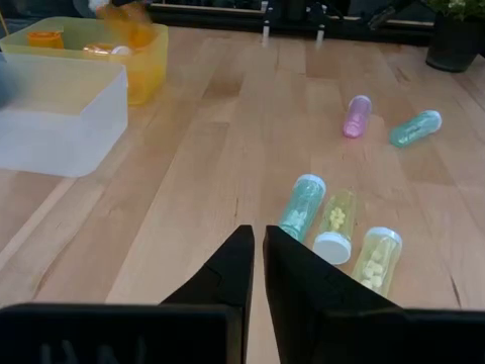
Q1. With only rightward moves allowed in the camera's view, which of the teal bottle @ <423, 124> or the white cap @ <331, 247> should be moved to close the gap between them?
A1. the white cap

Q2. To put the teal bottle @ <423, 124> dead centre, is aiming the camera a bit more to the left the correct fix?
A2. no

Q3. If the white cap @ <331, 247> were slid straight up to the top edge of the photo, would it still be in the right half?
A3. yes

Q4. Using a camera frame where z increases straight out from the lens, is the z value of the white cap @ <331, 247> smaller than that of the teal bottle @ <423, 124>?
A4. yes

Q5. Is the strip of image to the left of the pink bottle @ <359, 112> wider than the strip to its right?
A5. yes

